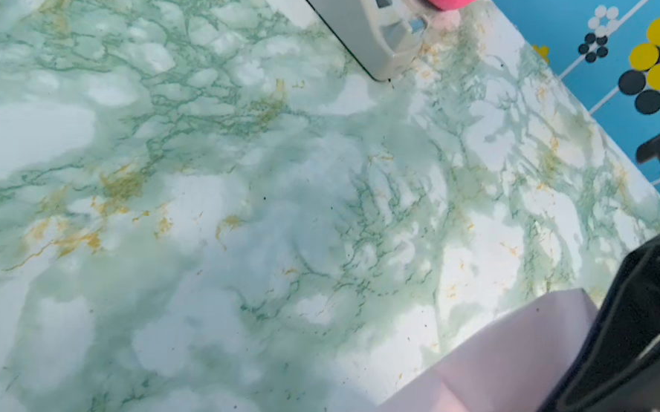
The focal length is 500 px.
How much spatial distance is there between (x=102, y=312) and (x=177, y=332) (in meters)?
0.034

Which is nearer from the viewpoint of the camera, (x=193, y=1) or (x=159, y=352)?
(x=159, y=352)

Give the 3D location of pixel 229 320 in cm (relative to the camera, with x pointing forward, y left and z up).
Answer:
(24.5, 5.0, -5.4)

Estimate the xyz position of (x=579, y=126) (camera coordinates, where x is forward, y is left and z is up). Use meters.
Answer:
(0.568, -0.269, 0.078)

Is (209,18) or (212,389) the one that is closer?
(212,389)

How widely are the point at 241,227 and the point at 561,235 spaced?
29.6 cm

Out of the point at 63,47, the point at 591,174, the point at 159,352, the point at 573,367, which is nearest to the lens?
the point at 573,367

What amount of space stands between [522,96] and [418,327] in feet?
1.038

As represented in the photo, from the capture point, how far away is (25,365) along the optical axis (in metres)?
0.191

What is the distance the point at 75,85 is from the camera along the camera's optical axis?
26.8 cm

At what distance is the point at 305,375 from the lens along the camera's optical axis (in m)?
0.252

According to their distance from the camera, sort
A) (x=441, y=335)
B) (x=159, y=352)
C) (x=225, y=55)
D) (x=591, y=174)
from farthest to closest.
1. (x=591, y=174)
2. (x=225, y=55)
3. (x=441, y=335)
4. (x=159, y=352)

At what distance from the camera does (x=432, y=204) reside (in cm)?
37.3

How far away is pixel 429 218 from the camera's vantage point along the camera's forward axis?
0.364 metres

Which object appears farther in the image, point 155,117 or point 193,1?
point 193,1

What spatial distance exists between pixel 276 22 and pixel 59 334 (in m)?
0.266

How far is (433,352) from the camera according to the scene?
303 millimetres

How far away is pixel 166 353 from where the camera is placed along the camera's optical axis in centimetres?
22.1

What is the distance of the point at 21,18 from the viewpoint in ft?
0.891

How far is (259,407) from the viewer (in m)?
0.231

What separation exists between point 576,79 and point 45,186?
614 mm

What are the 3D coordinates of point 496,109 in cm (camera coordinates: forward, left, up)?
(49.1, -15.6, 8.3)

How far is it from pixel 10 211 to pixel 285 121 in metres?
0.174
